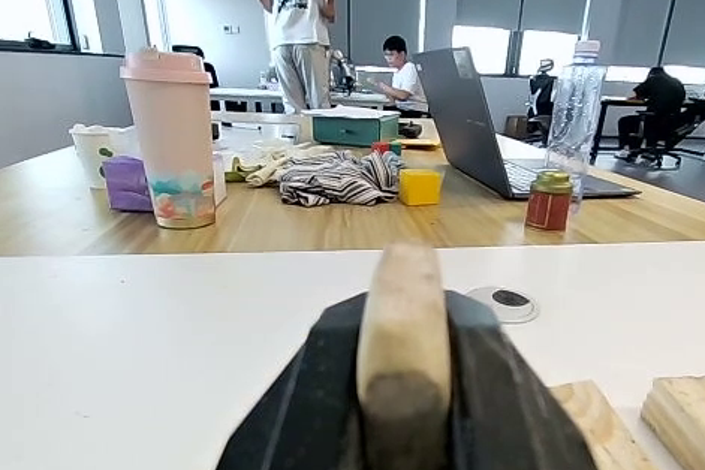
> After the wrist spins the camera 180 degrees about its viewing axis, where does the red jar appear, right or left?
Left
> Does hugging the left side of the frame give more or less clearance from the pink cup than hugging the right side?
Less
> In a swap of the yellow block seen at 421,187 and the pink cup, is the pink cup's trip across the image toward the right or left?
Right
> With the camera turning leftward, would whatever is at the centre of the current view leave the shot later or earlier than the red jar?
Later
